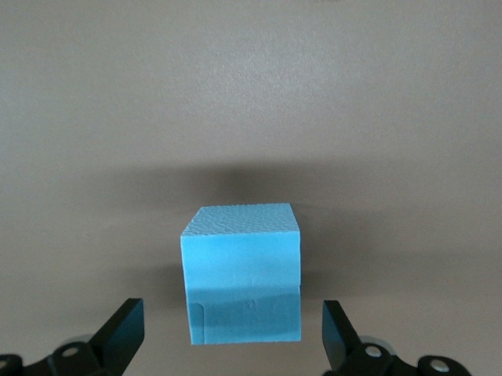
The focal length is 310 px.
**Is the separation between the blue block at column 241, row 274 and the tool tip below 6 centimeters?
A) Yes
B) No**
A) Yes

